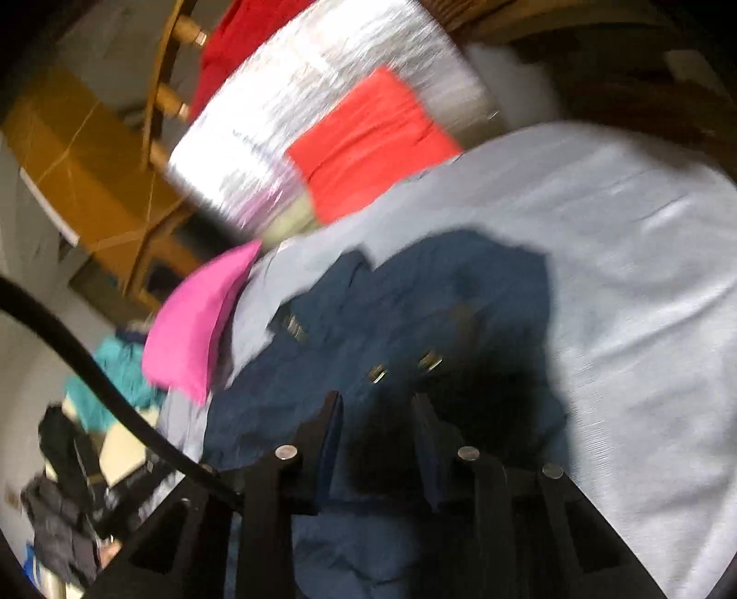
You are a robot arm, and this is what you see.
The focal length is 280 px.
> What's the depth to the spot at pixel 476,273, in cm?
19.6 cm
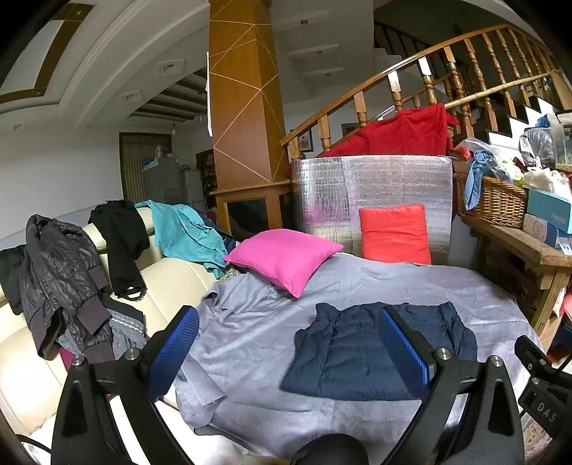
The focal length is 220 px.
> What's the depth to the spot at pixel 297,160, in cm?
124.1 cm
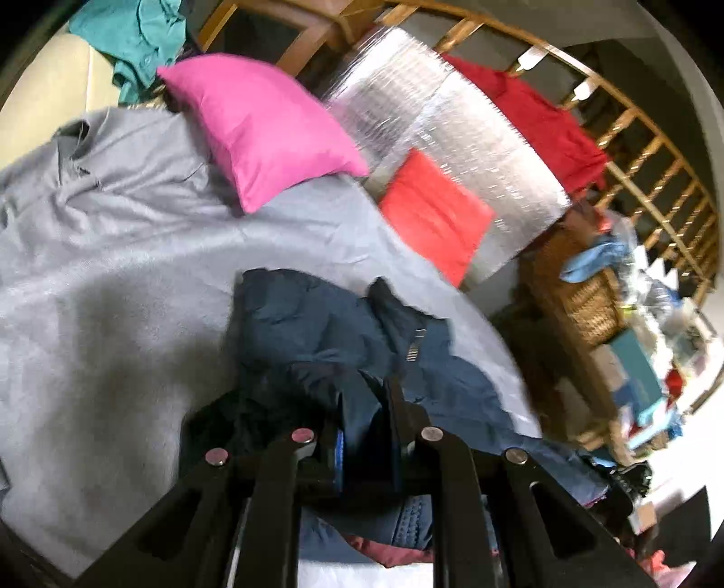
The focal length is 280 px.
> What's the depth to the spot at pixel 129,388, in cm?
15.0 cm
